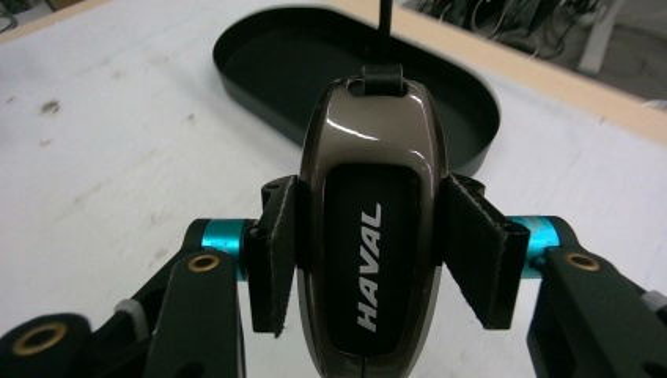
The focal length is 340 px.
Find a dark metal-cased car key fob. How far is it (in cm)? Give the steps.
Location: (373, 164)
Edges: (299, 220), (432, 227)
Size in pixels = √((432 - 299)² + (227 - 220)²) = 133 px
True size ≈ 3.7 cm
Distance from the camera = focal length × true size / size in pixels = 340 × 3.7 / 133 = 9.5 cm
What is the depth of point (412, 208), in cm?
9.0
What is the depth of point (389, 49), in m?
0.346
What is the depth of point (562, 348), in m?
0.065
